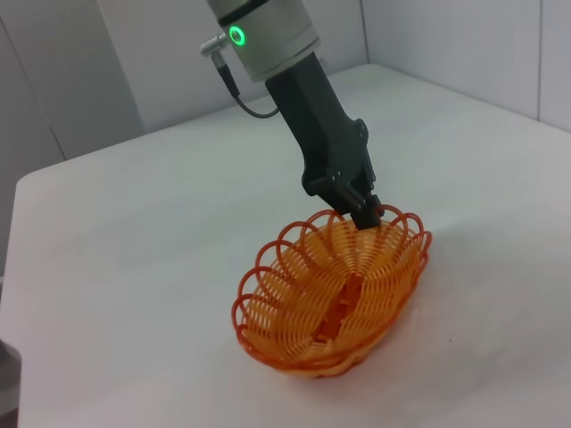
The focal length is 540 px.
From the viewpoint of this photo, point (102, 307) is 0.483 meters away.
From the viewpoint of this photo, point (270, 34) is 0.352 meters away.
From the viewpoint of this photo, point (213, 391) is 0.367 meters away.
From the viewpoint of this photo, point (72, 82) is 0.989 meters away.
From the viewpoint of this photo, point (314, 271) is 0.427 meters away.
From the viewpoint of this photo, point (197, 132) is 0.830 meters away.
